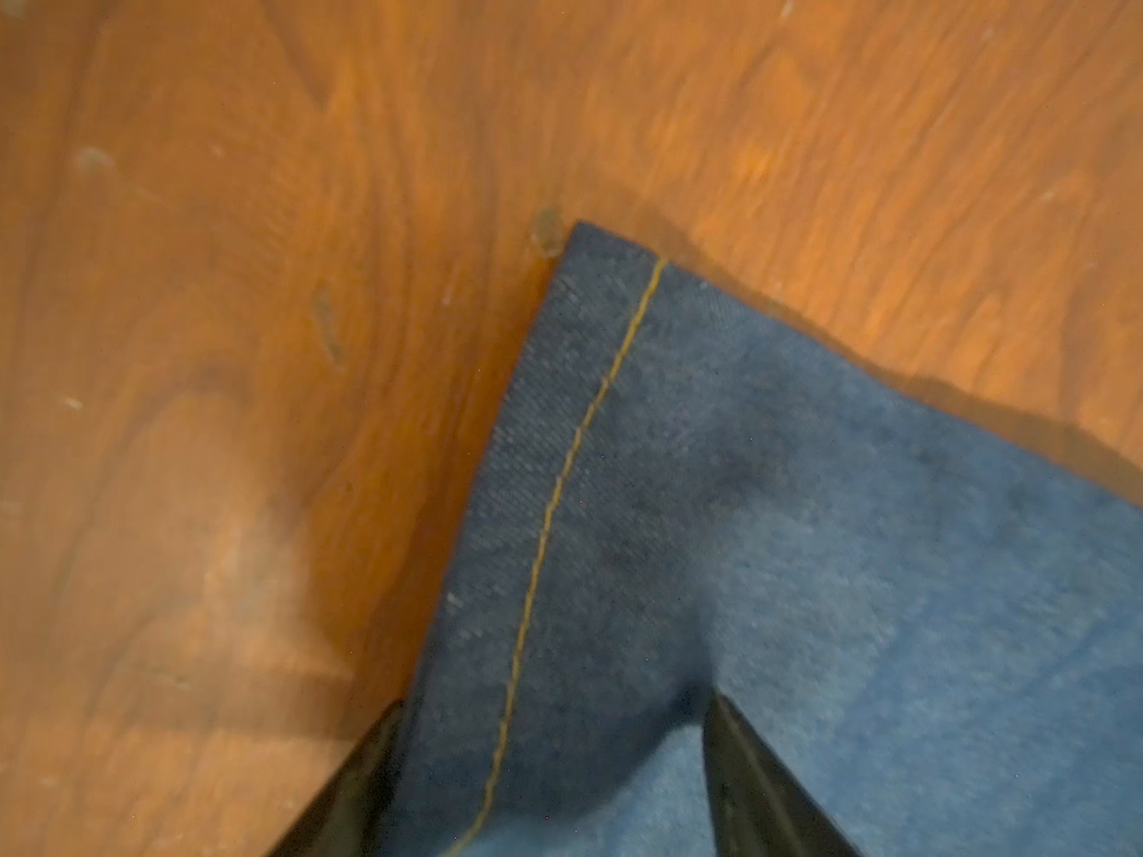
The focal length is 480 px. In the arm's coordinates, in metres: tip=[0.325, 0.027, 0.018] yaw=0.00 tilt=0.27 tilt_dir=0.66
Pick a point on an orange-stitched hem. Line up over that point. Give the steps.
Orange-stitched hem: at (577, 443)
Going straight down, the gripper lands at: (559, 719)
Offset right in the image ≈ 0.002 m
Offset up in the image ≈ 0.053 m
Image right, in the arm's axes = (cos(yaw), sin(yaw)) = (cos(0.00), sin(0.00)) = (1.000, 0.000)
Image up, in the arm's axes = (-sin(yaw), cos(yaw)) = (0.000, 1.000)
Move = offset right · image right + offset up · image up = 0.002 · (1.000, 0.000) + 0.053 · (0.000, 1.000) = (0.002, 0.053) m
Goal = tip + move = (0.325, 0.027) + (0.002, 0.053) = (0.327, 0.080) m
Distance to move = √(0.002² + 0.053²) = 0.053 m
Lined up already (within 0.02 m)? 0.053 ≥ 0.02, so no
